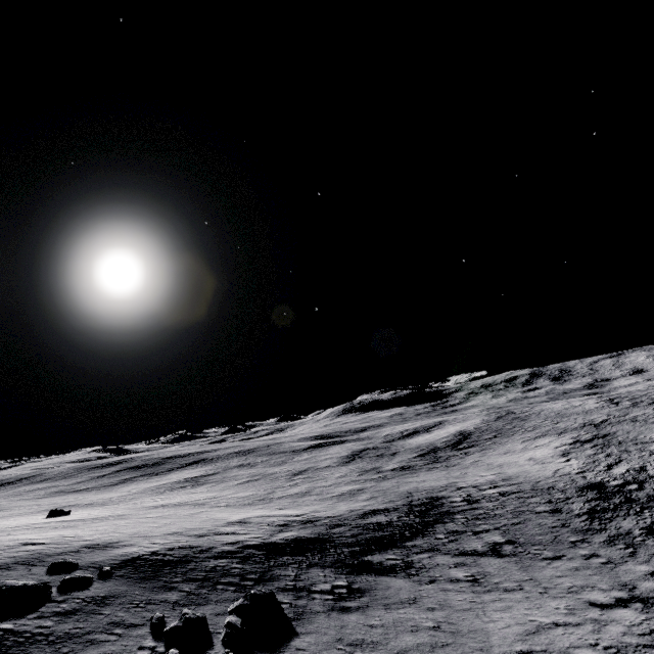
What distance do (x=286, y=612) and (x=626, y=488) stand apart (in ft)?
91.0

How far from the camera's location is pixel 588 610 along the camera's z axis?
1288 centimetres

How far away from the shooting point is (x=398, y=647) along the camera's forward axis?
35.4 ft

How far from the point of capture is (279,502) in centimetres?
3200

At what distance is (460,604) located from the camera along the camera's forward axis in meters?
13.6

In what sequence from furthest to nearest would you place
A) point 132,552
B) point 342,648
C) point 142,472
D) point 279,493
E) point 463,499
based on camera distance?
1. point 142,472
2. point 279,493
3. point 463,499
4. point 132,552
5. point 342,648

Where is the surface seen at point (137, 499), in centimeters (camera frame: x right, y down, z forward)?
(-2580, 2343, 4450)

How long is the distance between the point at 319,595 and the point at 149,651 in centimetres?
671

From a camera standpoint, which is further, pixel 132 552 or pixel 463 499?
pixel 463 499

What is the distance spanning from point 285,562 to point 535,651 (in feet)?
37.1

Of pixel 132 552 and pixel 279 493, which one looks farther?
pixel 279 493

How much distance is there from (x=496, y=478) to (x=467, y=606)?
74.4 feet

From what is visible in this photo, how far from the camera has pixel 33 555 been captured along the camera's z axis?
15.8m

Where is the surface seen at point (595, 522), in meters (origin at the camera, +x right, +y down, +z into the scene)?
(17.15, 12.51, 20.91)

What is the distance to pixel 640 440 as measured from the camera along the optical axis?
37.3m

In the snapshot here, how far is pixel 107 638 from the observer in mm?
10195

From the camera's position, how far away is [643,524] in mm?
19875

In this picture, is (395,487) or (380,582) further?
(395,487)

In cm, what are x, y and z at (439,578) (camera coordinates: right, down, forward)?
(547, 1220, 1584)

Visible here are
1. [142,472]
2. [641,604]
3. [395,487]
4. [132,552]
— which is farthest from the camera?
[142,472]

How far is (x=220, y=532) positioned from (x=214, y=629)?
448 inches

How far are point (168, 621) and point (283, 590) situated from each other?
4757 mm

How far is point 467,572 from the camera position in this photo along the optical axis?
16.4 m
